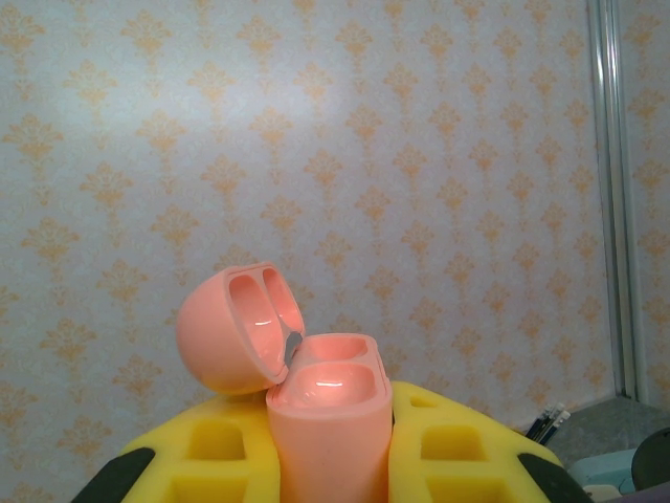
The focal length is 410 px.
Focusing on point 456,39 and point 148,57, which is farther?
point 456,39

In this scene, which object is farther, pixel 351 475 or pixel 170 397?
pixel 170 397

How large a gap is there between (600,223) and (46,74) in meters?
0.919

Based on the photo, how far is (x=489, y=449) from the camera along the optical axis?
6.8 cm

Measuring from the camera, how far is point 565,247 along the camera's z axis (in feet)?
2.480

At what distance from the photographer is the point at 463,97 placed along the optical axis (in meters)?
0.675

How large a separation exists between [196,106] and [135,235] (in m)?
0.186

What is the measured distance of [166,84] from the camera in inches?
20.88

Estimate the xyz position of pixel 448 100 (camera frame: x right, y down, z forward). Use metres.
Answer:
(0.193, -0.247, 0.666)

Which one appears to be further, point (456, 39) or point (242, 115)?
point (456, 39)

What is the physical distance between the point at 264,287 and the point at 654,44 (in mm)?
894

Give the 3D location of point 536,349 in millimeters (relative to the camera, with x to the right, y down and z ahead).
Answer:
(374, 175, 741)

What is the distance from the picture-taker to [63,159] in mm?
495

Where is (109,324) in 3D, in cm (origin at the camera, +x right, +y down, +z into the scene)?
(-27.9, 9.1, 51.7)

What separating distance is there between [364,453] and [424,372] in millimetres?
637

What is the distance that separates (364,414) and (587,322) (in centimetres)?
86.9

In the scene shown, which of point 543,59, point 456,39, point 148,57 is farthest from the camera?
point 543,59

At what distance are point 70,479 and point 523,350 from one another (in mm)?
714

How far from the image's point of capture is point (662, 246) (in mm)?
718

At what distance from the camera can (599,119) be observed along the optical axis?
0.759 metres

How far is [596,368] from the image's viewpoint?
0.789 m

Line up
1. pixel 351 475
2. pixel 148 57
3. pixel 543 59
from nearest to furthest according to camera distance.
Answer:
1. pixel 351 475
2. pixel 148 57
3. pixel 543 59

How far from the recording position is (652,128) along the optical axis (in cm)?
70.5
